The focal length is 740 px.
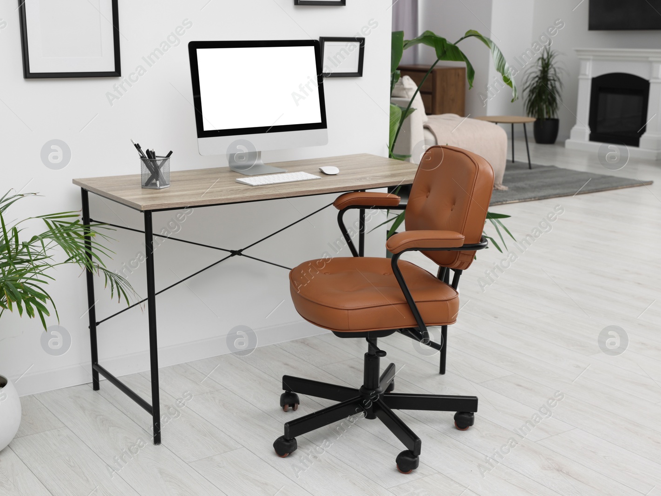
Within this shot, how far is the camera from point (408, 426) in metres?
2.37

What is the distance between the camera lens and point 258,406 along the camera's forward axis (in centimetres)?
263

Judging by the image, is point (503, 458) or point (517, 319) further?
point (517, 319)

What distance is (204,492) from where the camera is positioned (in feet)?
6.86

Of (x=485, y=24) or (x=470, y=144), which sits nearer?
(x=470, y=144)

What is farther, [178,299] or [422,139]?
[422,139]

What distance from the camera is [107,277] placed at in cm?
267

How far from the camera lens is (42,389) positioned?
2719mm

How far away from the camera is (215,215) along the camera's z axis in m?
2.96

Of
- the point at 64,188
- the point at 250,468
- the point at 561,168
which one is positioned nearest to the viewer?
the point at 250,468

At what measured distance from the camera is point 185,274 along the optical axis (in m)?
2.95

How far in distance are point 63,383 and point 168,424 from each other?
52cm

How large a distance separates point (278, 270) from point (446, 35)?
283 inches

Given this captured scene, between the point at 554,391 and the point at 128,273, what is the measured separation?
5.41ft

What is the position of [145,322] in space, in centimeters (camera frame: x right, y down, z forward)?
(-72, 29, 290)

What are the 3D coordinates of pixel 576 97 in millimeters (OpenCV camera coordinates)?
(3051, -1865, 9209)

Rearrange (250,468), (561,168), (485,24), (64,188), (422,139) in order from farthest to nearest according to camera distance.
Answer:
(485,24), (561,168), (422,139), (64,188), (250,468)

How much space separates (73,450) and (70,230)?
2.24 ft

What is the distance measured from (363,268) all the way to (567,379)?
3.23 ft

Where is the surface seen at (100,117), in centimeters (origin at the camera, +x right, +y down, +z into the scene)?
(-81, -46, 264)

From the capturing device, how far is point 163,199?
2251mm

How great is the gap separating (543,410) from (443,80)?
676 cm

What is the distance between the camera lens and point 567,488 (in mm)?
2115
